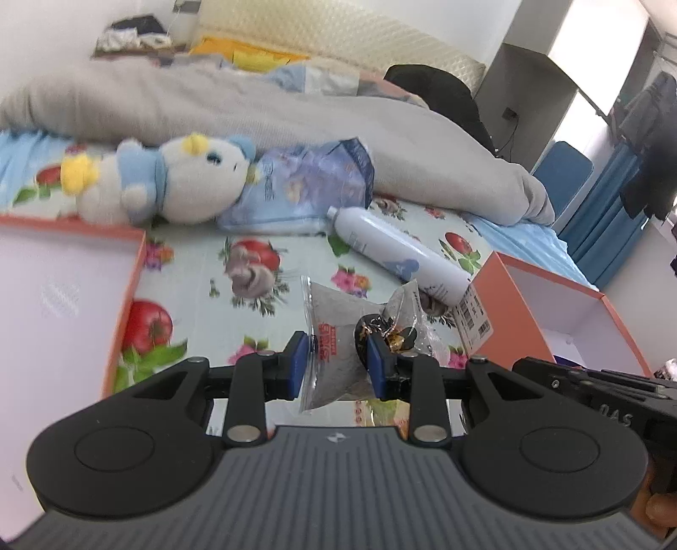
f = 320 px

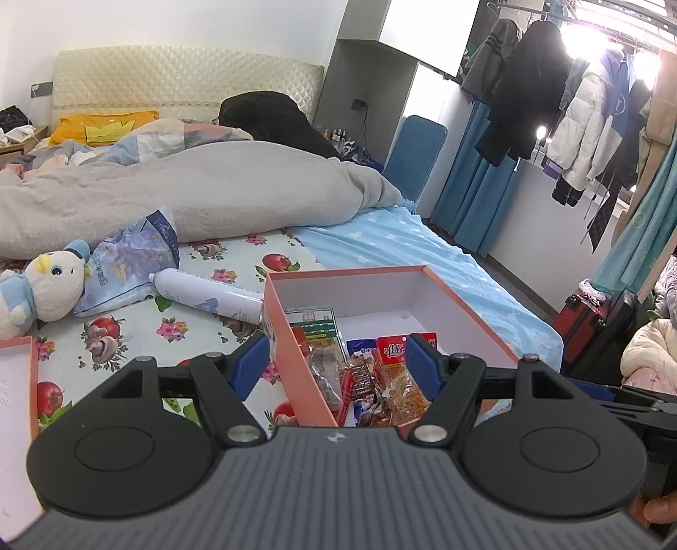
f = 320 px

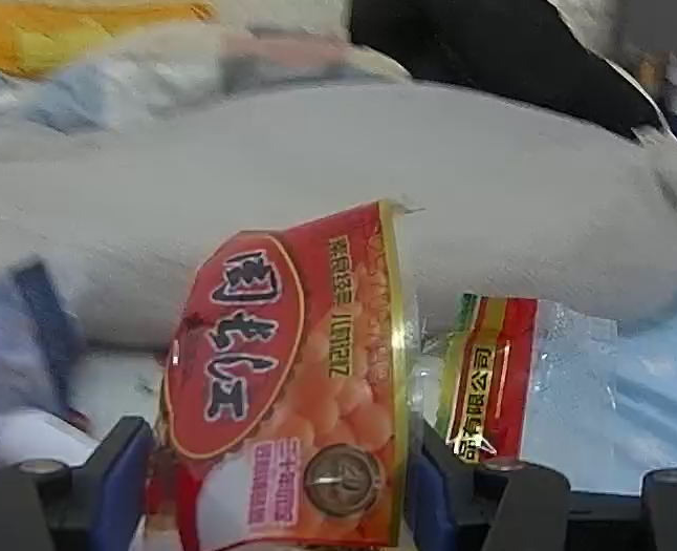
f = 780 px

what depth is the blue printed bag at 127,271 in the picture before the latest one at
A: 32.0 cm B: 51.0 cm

B

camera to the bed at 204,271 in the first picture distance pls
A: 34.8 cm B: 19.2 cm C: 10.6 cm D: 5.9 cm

A

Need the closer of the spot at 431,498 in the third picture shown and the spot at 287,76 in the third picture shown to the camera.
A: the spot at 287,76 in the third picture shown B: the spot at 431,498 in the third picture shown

B

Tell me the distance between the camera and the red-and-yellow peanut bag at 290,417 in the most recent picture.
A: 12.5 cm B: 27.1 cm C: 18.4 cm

A

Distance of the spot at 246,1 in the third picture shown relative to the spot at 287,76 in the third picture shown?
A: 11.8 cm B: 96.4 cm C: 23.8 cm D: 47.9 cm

B

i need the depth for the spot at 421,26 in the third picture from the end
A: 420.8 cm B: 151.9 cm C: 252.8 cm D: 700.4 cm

B

